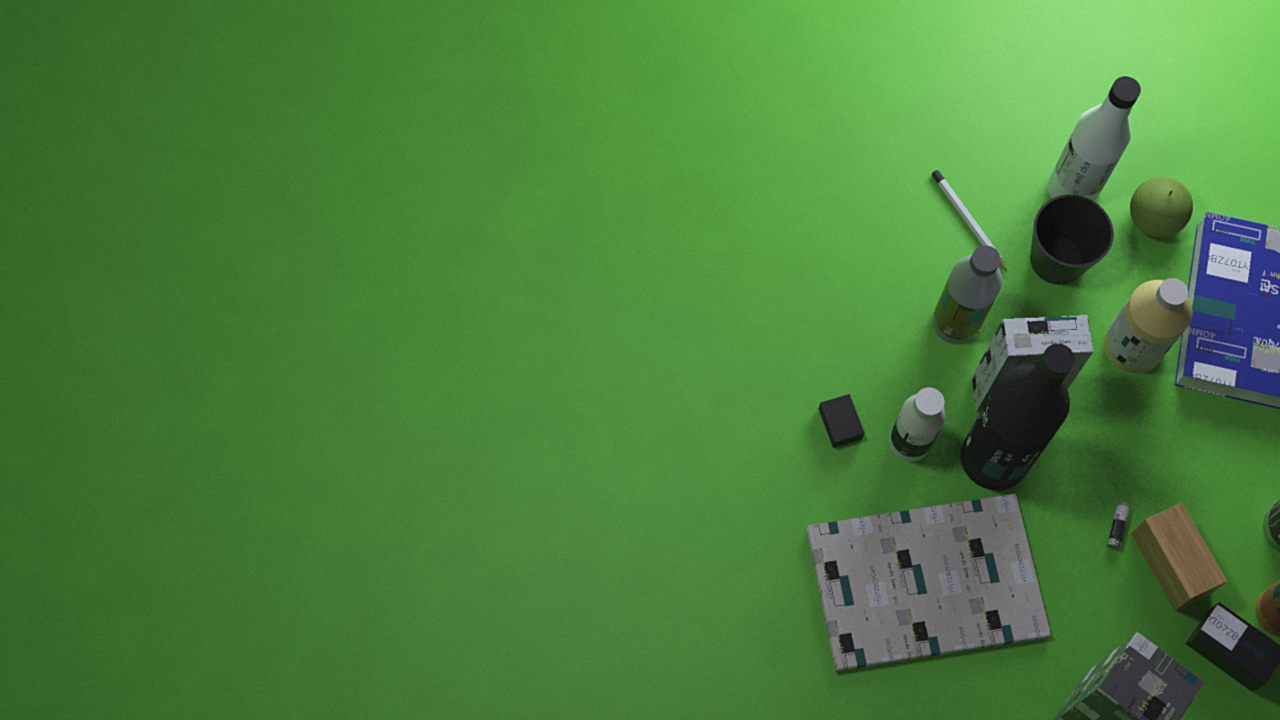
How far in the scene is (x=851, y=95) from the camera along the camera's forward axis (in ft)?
7.001

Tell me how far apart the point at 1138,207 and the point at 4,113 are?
1318 mm

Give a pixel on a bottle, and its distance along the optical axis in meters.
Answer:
[918,425], 1.876 meters

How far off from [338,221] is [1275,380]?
1065 mm

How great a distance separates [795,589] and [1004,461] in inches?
10.20

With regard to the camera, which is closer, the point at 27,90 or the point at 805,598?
the point at 805,598

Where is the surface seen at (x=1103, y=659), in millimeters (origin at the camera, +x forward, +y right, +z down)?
(1821, 470, 304)

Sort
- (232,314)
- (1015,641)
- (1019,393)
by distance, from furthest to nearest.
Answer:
(232,314), (1015,641), (1019,393)

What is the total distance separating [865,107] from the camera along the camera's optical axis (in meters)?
2.128

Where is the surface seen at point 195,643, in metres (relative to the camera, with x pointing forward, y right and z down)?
(1.883, -0.466, 0.297)

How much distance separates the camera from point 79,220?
2.057m

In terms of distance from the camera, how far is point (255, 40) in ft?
7.044

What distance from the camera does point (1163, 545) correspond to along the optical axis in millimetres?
1883

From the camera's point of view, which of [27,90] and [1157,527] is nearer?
[1157,527]

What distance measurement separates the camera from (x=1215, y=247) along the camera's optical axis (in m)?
2.033

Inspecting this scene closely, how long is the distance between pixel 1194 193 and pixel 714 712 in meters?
0.831

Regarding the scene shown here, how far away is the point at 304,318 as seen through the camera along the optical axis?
6.621ft

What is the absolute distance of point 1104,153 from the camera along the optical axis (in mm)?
1953
